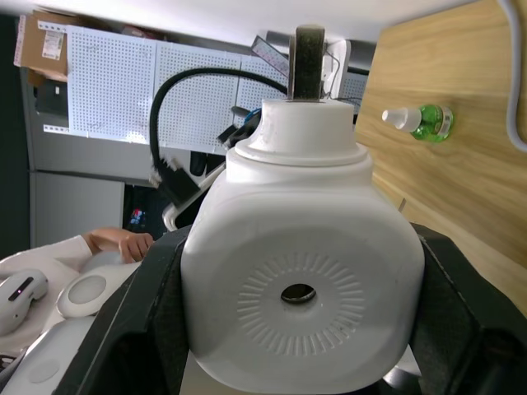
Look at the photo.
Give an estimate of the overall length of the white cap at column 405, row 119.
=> The length of the white cap at column 405, row 119 is about 4.5 centimetres.
